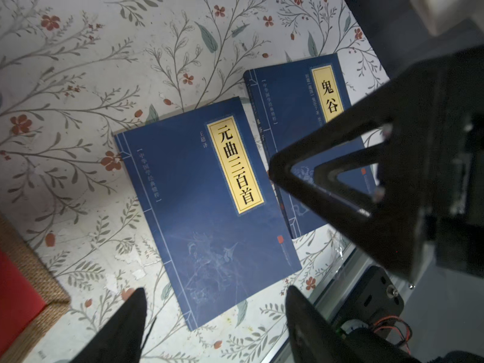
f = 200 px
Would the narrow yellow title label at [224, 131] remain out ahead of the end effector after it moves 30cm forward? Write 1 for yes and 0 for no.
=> 0
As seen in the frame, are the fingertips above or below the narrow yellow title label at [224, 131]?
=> The fingertips appear below the narrow yellow title label at [224, 131] in the frame.
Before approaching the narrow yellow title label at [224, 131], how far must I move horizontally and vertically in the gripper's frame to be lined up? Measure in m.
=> The in-plane displacement from the gripper axis to the narrow yellow title label at [224, 131] amounts to 0.010m to the right and 0.035m up.
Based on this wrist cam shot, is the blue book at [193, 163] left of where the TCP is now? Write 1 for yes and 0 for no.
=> 1
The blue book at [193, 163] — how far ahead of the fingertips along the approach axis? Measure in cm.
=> It's 12.4cm.
